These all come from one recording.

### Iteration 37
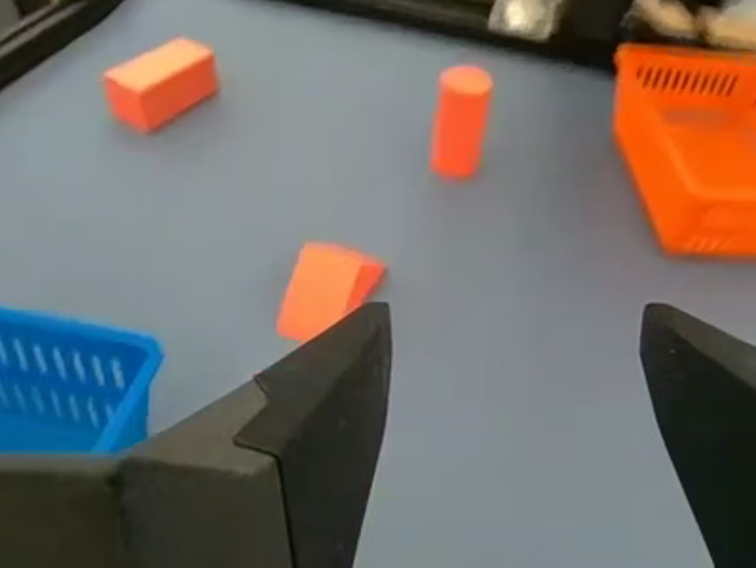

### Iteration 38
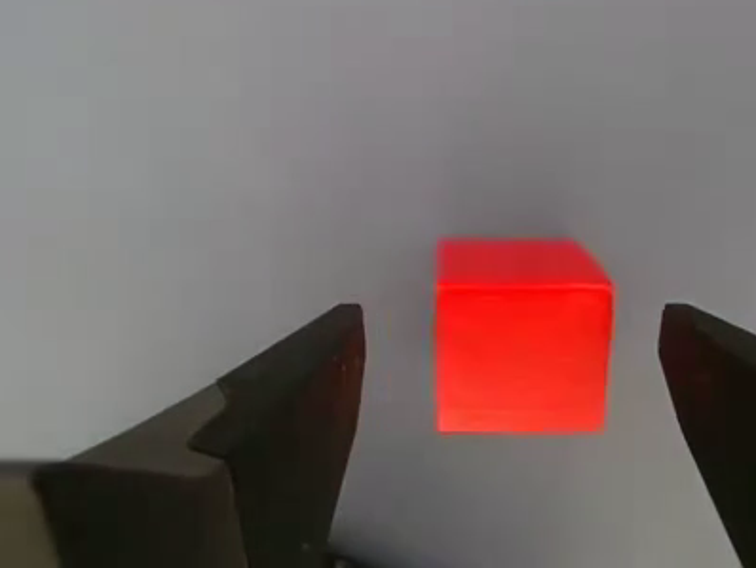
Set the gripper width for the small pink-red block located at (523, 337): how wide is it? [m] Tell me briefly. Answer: 0.030 m

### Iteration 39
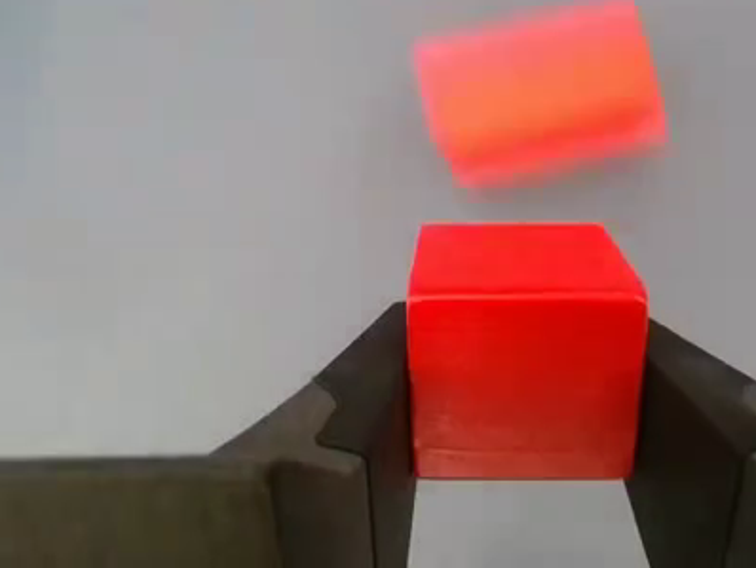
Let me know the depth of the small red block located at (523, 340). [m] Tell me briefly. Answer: Approximately 0.081 m.
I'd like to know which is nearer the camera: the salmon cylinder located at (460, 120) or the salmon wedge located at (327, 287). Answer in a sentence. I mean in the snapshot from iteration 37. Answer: It's the salmon wedge.
